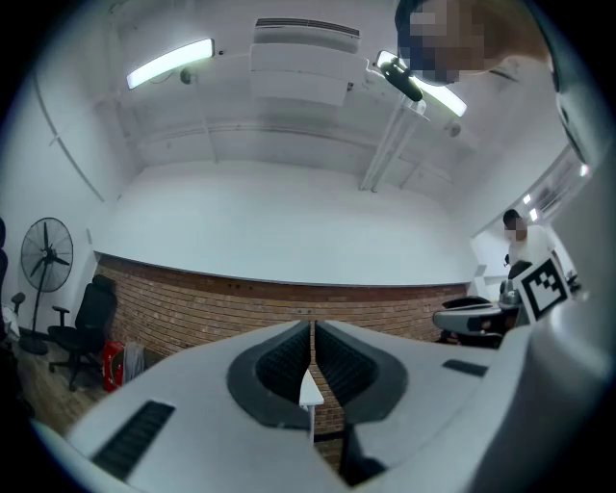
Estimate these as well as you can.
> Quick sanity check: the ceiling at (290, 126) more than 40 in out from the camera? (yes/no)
Yes.
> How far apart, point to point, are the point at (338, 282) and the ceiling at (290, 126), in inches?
74.9 in.
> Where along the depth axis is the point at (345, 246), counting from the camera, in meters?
1.384 m.
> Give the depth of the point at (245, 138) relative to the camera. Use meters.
1.562 m.
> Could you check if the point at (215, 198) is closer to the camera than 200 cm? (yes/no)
Yes.
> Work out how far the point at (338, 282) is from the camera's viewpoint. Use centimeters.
120.1 cm.
